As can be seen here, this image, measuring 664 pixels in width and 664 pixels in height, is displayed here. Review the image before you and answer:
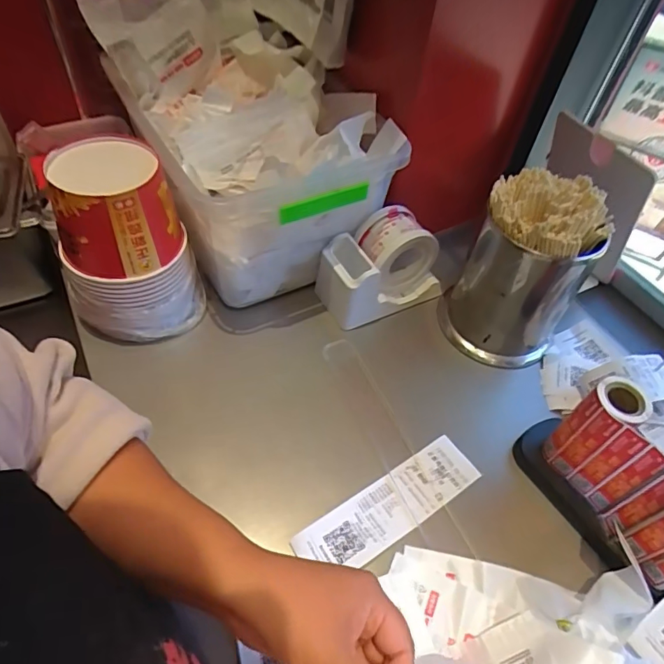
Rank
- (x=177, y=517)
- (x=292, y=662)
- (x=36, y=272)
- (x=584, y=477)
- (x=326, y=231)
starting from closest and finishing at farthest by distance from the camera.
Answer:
(x=292, y=662) → (x=177, y=517) → (x=584, y=477) → (x=326, y=231) → (x=36, y=272)

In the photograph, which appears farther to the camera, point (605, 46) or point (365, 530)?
point (605, 46)

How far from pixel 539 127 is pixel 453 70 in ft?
0.481

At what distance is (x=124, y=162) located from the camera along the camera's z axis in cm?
48.2

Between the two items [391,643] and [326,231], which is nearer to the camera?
[391,643]

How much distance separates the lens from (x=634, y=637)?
0.405 meters

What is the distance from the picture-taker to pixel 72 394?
312 millimetres

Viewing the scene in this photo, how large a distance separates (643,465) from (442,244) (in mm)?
403

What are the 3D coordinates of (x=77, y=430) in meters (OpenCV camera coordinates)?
(-0.158, 0.061, 0.298)

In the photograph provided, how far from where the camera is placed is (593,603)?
39.0 centimetres

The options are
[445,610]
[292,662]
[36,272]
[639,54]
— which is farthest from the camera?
[639,54]

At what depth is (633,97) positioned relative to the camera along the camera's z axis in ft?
6.119

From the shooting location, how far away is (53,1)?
0.633m

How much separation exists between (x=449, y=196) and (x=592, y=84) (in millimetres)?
224

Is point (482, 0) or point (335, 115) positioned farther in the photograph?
point (335, 115)

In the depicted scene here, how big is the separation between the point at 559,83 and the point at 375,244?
0.293 m

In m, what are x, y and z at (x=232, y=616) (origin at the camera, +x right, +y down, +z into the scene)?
(-0.056, 0.160, 0.271)

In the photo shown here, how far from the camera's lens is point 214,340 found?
0.587 meters

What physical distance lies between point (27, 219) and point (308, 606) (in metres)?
0.529

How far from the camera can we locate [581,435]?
43.5 centimetres

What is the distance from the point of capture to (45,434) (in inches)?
11.31

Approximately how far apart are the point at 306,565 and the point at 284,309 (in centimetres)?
37.2

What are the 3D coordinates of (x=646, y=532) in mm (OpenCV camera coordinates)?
(268, 171, 411)
